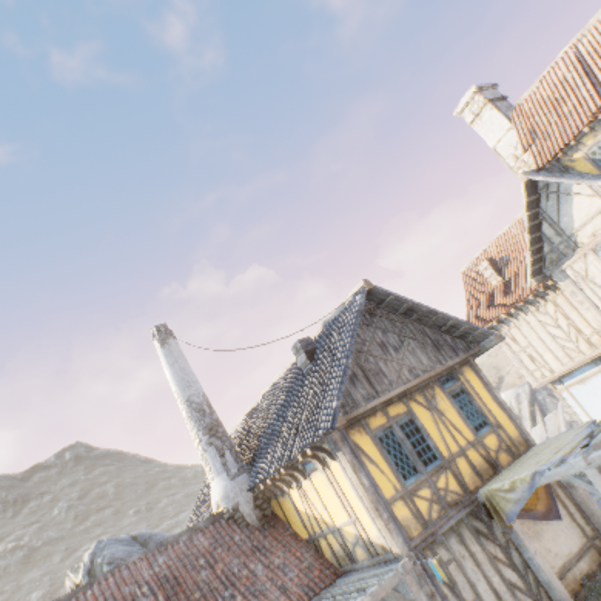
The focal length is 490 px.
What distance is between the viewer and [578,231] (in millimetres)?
17219

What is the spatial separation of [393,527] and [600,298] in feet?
35.5

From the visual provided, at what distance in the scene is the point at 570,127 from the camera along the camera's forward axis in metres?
16.6

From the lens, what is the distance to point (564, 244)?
58.0ft

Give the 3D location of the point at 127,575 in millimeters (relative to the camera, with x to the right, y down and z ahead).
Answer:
(-4535, 7073, 12743)

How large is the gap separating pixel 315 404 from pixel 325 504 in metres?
2.57

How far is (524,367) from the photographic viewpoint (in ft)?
70.5

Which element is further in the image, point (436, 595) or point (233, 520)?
point (233, 520)

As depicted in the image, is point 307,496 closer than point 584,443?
No

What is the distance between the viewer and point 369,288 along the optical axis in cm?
1400

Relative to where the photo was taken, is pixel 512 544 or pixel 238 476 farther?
pixel 238 476

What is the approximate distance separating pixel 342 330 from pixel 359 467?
362 centimetres

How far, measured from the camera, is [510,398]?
57923 millimetres

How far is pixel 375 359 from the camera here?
13548 mm

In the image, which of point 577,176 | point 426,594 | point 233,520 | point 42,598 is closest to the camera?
point 426,594

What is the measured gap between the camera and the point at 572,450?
36.9 ft

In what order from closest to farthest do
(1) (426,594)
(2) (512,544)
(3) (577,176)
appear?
1. (1) (426,594)
2. (2) (512,544)
3. (3) (577,176)

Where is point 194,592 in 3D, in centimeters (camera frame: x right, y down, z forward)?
(-273, 731, 1261)

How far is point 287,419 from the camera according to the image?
1453cm

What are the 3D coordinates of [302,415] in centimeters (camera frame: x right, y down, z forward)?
(-2, 304, 1344)

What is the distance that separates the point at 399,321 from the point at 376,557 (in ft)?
20.0

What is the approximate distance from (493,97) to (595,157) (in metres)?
5.55

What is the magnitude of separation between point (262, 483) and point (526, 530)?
263 inches
